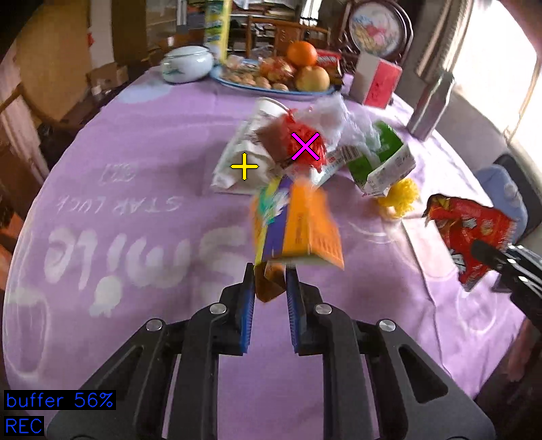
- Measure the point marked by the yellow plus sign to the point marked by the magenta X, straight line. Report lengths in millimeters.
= 62
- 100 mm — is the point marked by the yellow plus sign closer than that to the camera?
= no
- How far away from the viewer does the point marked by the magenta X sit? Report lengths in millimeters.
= 190
